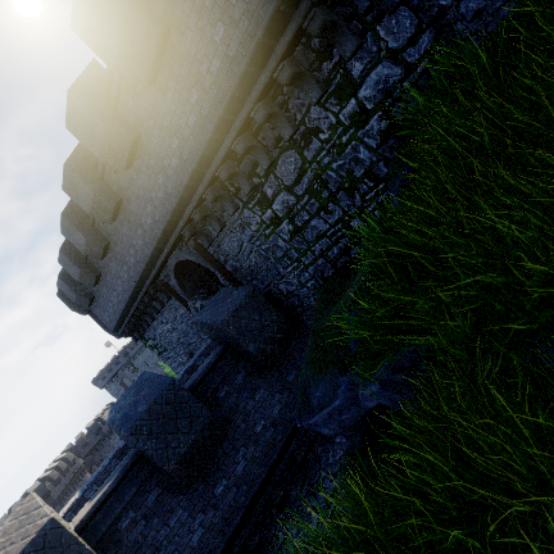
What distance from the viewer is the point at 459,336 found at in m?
3.42

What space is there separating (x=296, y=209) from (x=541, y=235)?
6.18 m

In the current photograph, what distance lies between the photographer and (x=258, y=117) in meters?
7.27

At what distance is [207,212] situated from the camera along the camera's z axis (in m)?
10.6

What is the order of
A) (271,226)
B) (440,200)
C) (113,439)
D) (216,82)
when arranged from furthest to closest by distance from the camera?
(113,439) > (271,226) > (216,82) > (440,200)

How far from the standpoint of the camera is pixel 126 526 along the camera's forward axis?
842 centimetres

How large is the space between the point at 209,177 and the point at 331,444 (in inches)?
300

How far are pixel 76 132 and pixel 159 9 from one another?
4425mm

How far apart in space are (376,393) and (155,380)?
6.07 metres

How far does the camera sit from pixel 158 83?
311 inches

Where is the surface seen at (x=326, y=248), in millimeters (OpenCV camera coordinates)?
(1103, -679, 9179)

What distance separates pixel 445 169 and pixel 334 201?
4009mm

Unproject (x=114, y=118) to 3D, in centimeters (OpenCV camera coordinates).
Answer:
(-376, -368, 914)

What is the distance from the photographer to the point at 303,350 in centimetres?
1145

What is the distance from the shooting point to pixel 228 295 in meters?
11.1

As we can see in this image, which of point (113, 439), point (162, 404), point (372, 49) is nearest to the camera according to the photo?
point (372, 49)

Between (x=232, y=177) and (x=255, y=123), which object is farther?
(x=232, y=177)

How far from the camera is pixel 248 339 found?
10.3m

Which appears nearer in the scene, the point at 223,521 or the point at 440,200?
the point at 440,200

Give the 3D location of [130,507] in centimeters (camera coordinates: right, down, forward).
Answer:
(-286, 441, 855)

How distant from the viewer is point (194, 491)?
914 centimetres

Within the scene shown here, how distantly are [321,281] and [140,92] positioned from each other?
5.92 meters

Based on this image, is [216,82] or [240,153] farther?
[240,153]
